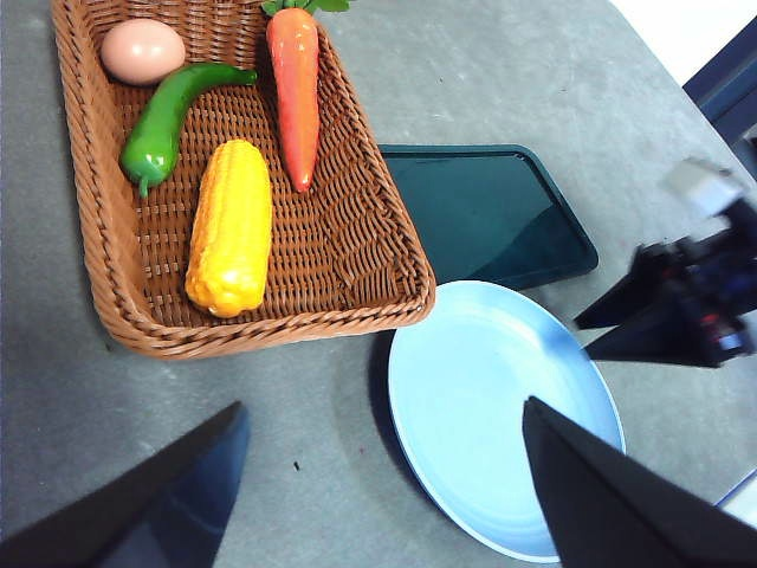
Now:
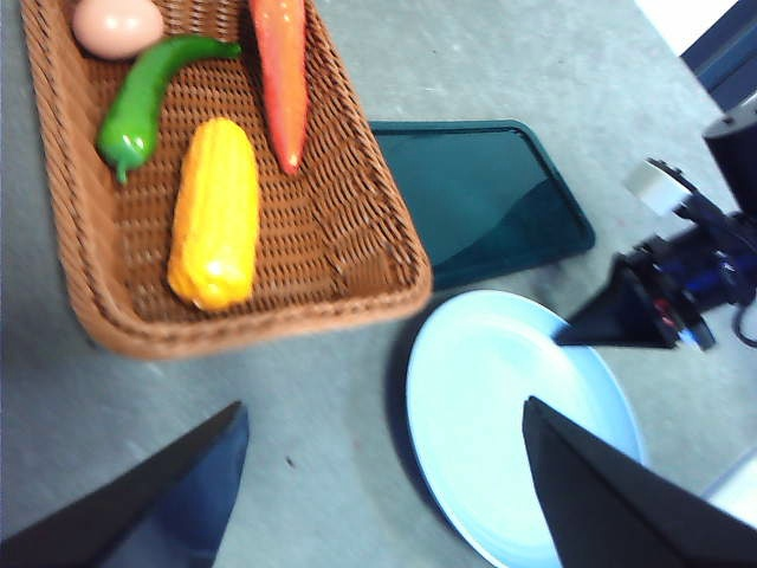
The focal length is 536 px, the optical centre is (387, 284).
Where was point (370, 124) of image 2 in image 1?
[379, 147]
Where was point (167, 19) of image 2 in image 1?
[188, 48]
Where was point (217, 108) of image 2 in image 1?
[233, 130]
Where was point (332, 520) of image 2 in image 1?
[338, 524]
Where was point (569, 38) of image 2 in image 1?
[572, 68]
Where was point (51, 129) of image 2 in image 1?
[80, 146]
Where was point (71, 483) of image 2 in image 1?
[88, 480]
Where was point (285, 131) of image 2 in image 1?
[298, 152]
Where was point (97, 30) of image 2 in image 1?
[124, 57]
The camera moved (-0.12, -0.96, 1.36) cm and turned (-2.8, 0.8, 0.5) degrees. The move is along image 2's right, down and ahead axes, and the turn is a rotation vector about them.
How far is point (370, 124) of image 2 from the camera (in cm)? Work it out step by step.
In image 1: (379, 147)
Lens distortion: small
With the camera's turn undone = (379, 147) rotated by (2.8, -0.8, -0.5) degrees = (370, 119)
Shift in y = 119 − 124 = -5 px, too small to triangulate
Estimated depth ≈ 47.7 cm
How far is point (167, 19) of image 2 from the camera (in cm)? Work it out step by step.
In image 1: (188, 48)
Lens distortion: small
With the camera's turn undone = (188, 48) rotated by (2.8, -0.8, -0.5) degrees = (172, 16)
Shift in x = 172 − 167 = 5 px, too small to triangulate
Estimated depth ≈ 40.5 cm
